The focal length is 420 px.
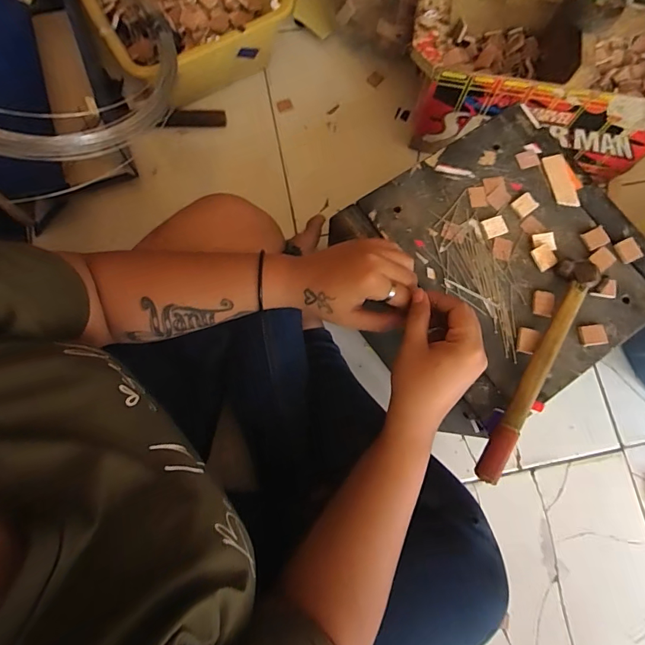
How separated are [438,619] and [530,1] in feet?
2.548

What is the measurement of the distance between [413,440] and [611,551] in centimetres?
47.1

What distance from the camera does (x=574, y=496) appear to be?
1.945 feet

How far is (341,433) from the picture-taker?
1.801 ft

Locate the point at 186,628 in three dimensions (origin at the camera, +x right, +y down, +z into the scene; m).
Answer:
(-0.068, 0.154, 0.212)

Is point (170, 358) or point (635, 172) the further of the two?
point (635, 172)

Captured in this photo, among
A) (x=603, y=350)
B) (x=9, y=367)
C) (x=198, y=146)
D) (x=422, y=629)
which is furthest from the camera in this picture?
(x=198, y=146)

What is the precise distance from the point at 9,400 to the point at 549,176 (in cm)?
53.0

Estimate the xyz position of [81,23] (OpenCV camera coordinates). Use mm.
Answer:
(-384, -476, 671)

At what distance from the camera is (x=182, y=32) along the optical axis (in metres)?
0.641

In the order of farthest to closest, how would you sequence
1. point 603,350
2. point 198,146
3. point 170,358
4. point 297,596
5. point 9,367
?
point 198,146 > point 170,358 > point 603,350 > point 297,596 > point 9,367

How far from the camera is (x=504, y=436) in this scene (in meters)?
0.390

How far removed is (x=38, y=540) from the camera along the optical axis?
197 mm

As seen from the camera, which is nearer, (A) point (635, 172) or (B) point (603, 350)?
(B) point (603, 350)

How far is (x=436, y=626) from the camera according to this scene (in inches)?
15.08

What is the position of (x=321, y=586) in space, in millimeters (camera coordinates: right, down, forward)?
(-1, 203, 324)

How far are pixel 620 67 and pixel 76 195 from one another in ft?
2.687

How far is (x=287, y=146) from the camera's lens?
0.708 metres

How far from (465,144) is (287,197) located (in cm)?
30.6

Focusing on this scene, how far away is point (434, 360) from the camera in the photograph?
328 mm

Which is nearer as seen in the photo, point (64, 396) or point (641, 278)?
point (64, 396)

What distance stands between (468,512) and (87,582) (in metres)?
0.337

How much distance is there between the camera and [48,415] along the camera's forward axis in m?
0.247
